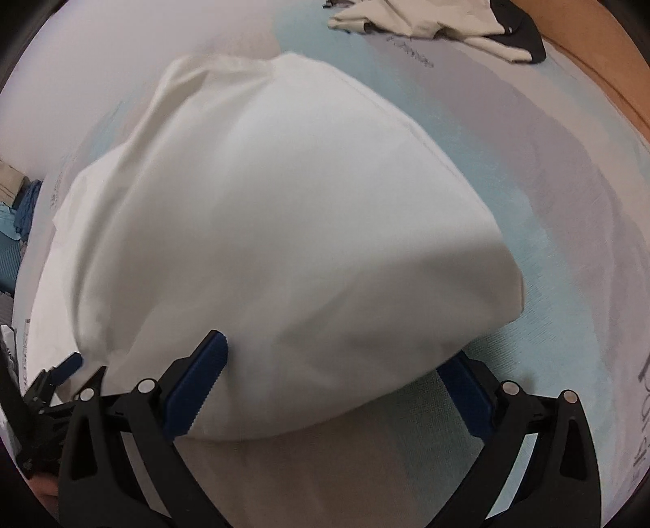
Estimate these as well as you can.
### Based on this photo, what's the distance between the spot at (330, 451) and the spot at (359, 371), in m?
about 0.053 metres

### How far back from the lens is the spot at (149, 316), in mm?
about 137 millimetres

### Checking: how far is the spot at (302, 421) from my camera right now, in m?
about 0.106 metres

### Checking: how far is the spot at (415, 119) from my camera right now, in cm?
about 20.8 centimetres

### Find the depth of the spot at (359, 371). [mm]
about 92 millimetres

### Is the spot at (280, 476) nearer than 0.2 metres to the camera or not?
yes

